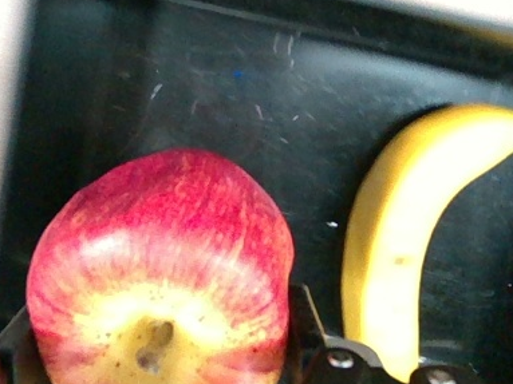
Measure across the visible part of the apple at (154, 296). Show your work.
Real size ~ 6.3 cm
Endpoints: (27, 296), (287, 296)
Size in pixels = 287 - 27 = 260 px
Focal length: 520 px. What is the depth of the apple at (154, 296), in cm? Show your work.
Depth = focal length * real size / size in pixels = 520 * 6.3 / 260 = 12.6 cm
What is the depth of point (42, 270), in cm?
12.4
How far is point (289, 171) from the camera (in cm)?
30.1
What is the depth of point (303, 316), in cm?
13.5
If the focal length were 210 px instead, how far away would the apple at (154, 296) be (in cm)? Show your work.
Depth = focal length * real size / size in pixels = 210 * 6.3 / 260 = 5.1 cm
